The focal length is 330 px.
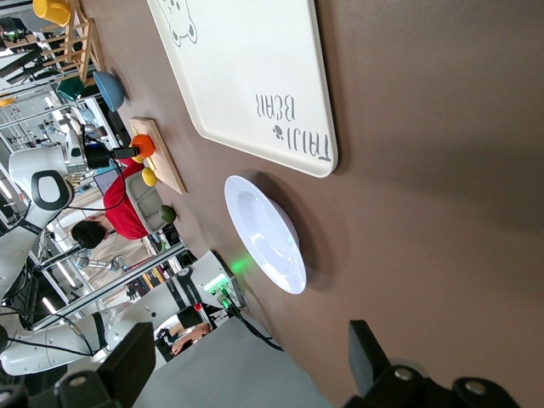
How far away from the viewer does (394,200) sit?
299 mm

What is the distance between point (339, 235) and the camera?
40.6 cm

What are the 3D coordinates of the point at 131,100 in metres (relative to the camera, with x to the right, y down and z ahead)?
(-0.467, -0.343, 1.069)

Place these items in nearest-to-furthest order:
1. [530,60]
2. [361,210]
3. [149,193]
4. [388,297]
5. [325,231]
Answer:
1. [530,60]
2. [361,210]
3. [388,297]
4. [325,231]
5. [149,193]

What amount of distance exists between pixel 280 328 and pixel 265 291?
131 mm

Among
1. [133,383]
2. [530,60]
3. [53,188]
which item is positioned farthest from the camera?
[53,188]

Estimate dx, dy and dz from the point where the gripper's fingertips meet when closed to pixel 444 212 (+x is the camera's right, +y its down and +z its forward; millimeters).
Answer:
(146, -54, 95)

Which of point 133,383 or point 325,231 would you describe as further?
point 325,231

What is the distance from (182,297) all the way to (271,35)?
2.871ft

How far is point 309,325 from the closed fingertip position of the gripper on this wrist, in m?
0.53

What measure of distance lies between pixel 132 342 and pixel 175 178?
3.025 ft

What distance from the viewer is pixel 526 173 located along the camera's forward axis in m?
0.20

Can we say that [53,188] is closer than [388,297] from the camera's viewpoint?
No

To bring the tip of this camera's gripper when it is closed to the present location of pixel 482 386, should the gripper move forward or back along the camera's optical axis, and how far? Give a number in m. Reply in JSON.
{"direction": "back", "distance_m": 0.071}

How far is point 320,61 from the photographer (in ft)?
0.93

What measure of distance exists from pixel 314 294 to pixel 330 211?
223mm

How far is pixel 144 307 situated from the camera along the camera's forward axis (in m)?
0.98

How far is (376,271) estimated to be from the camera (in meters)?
0.38

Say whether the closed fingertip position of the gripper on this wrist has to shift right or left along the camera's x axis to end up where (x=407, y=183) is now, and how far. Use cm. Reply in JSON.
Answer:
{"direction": "right", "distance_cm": 12.4}

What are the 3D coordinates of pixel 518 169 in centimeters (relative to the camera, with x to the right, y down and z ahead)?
(14.9, -2.2, 19.9)

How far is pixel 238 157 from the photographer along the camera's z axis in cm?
55.2

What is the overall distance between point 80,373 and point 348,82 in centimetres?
26.6

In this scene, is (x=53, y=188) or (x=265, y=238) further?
(x=53, y=188)

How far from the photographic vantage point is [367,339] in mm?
128

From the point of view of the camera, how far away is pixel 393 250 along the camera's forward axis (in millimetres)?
335

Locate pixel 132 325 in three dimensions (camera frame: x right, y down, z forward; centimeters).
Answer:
(-40.3, 34.0, 92.8)

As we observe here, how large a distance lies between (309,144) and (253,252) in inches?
12.53
